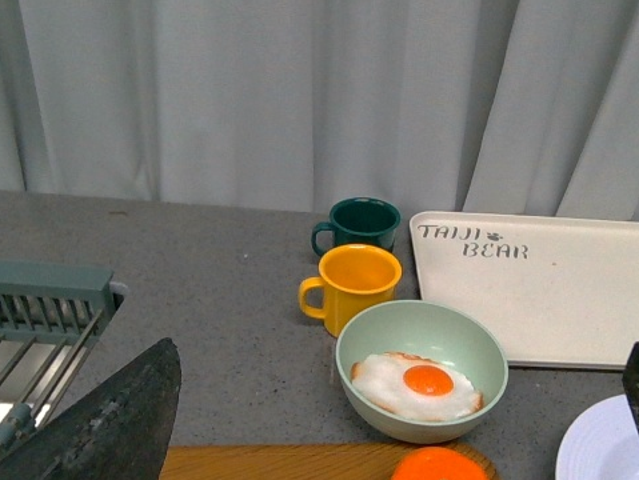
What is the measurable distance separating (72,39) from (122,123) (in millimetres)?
108

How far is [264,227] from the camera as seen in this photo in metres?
0.695

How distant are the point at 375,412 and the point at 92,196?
0.556m

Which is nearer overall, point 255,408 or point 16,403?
point 255,408

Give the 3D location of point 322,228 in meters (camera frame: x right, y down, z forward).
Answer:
(0.004, -0.012, 0.582)

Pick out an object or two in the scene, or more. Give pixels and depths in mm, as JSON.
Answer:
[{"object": "dish rack", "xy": [3, 348], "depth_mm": 582}]

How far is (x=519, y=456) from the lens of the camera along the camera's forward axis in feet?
1.316

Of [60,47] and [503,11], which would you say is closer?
[503,11]

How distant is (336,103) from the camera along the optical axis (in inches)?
25.76

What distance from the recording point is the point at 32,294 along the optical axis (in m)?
0.582

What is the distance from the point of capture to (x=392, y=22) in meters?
0.591

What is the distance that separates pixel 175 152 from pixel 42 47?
0.185m

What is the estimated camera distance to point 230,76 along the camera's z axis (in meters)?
0.640

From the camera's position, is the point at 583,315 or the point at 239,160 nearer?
the point at 583,315

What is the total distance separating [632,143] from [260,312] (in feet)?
1.579

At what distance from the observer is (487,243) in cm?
66.3

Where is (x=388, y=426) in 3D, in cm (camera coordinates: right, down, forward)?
(5.0, 13.4, 37.6)

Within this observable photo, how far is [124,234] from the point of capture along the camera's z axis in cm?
67.7
